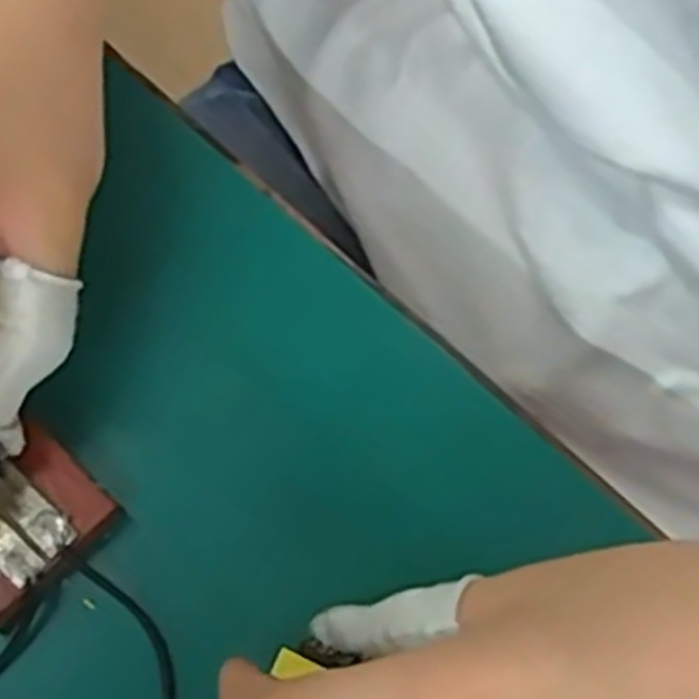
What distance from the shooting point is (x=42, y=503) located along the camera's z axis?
28.0 centimetres

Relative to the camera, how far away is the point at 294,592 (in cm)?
28.9

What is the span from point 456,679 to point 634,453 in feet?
0.82

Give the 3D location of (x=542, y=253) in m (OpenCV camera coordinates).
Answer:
(0.072, -0.035, 0.416)

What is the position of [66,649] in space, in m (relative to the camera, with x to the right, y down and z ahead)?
(-0.079, 0.084, 0.275)

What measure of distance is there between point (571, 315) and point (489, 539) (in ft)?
0.45

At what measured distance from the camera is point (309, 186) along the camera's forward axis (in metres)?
0.47

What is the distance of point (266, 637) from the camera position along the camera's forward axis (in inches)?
11.08

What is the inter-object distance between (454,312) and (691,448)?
10.9 centimetres

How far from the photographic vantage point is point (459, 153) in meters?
0.43

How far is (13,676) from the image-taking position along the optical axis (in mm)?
270

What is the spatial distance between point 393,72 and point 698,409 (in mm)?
181

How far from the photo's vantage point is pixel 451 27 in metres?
0.44

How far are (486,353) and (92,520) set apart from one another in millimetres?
209

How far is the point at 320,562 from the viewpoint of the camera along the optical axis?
11.56 inches

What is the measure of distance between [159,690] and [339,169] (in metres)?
0.26

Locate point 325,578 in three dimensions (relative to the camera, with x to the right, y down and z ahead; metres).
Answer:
(-0.007, 0.066, 0.291)

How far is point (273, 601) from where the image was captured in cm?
28.7
